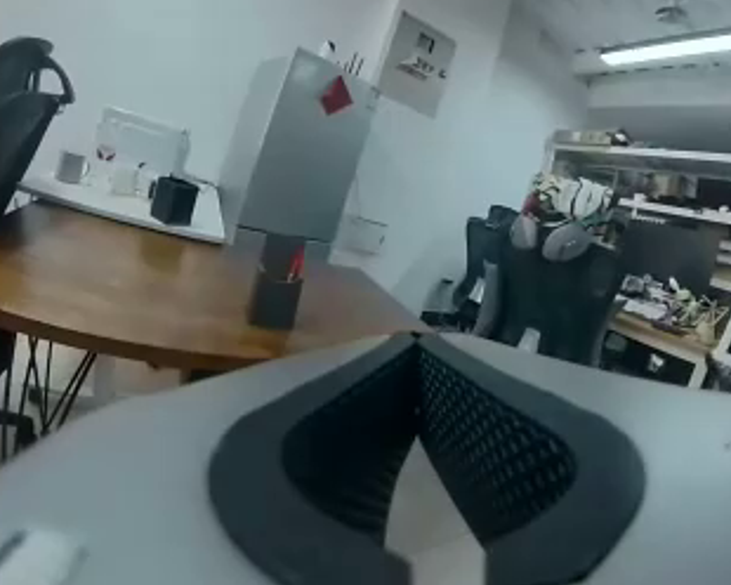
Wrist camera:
**Tell me which of the spot at pixel (623, 69) and the spot at pixel (418, 159) is more distant from the lens. Reply in plain English.**
Looks like the spot at pixel (623, 69).

**Where along the depth axis is the spot at pixel (470, 182), counting from the camera? Reply in plain English.**
The camera is 2.61 m from the spot at pixel (470, 182).

**Which would the camera see as farther away: the spot at pixel (201, 154) or the spot at pixel (123, 305)? Reply in plain English.**
It would be the spot at pixel (201, 154).

**Kindly provide the distance between the spot at pixel (640, 97) and the spot at pixel (623, 69). Reply in plain English.**
That's roughly 0.41 m.

**Tell me how far into the scene the spot at pixel (640, 97) sits, measured from the camera. Reply in plain English.**
The spot at pixel (640, 97) sits about 2.61 m away.

